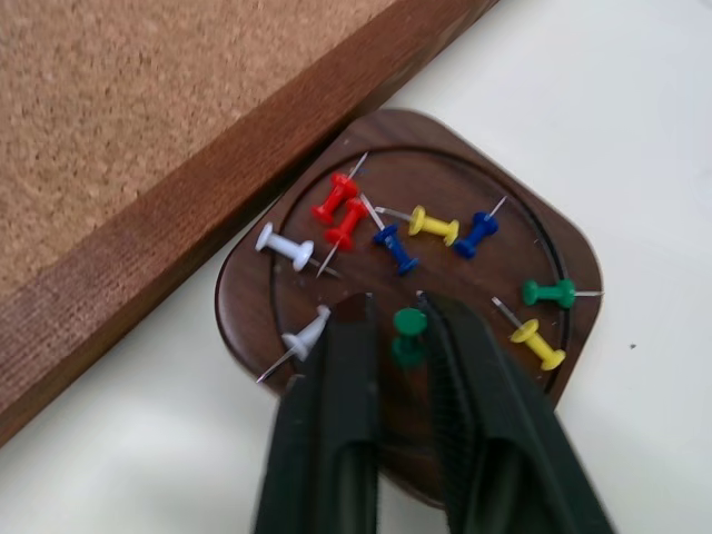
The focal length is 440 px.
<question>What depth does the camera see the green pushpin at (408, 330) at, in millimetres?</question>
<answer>97 millimetres.</answer>
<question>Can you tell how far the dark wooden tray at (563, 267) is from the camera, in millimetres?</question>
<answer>129 millimetres.</answer>
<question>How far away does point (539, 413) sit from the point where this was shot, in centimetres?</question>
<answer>6.2 centimetres.</answer>
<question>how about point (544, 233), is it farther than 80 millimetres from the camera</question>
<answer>Yes.</answer>
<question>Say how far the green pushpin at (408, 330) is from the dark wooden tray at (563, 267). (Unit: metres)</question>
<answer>0.062 metres.</answer>
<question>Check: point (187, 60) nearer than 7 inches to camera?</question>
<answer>Yes.</answer>
